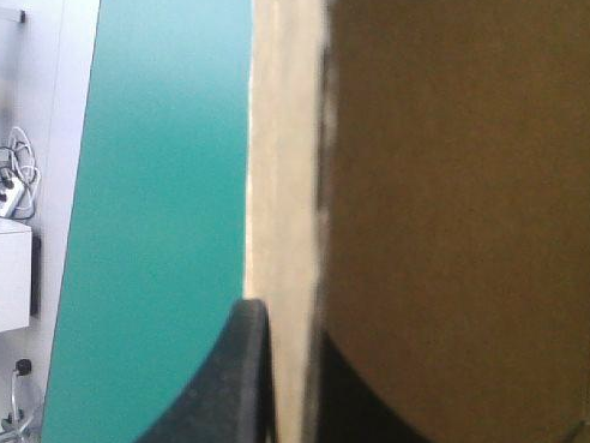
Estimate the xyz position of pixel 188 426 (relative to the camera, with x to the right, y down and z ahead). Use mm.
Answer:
(-13, 25, 75)

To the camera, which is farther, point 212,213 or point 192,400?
point 212,213

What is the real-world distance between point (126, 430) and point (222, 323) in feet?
0.534

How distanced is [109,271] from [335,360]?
0.456 metres

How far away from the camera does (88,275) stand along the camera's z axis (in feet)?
1.779

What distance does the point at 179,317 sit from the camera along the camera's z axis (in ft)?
1.490

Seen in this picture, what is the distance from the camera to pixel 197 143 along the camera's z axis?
1.405 ft

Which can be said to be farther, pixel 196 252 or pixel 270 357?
pixel 196 252

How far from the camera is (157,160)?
463 millimetres

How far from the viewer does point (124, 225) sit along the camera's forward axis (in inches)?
19.64

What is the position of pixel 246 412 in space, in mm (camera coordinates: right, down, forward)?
(-6, 25, 79)

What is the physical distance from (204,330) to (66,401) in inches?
8.95

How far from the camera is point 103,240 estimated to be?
1.714 ft

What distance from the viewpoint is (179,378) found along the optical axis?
0.458 m

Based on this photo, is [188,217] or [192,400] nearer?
[192,400]

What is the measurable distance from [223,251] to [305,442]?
34.8 centimetres

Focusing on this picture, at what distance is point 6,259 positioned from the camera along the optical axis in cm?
275.5

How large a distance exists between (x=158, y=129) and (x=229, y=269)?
131 millimetres

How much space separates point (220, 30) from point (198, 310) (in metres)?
0.201

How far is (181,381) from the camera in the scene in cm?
45.7

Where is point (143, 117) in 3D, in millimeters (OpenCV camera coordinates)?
(-123, -85, 472)
